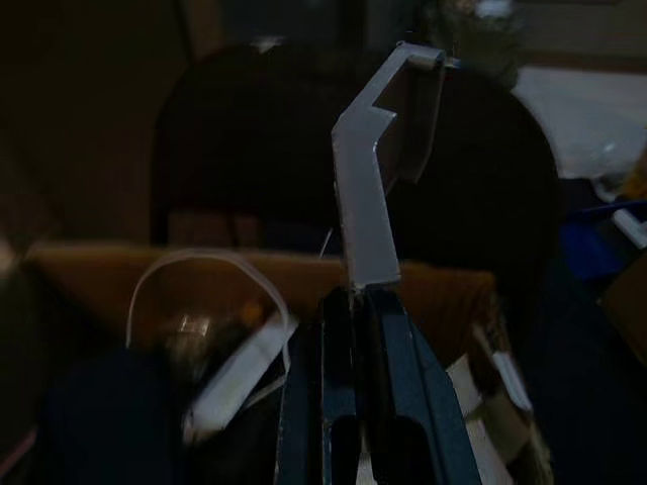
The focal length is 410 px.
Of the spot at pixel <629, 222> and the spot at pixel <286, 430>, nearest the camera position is the spot at pixel <286, 430>.
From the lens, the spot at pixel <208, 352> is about 37.8 cm away.
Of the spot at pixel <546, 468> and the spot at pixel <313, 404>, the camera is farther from the spot at pixel <546, 468>.
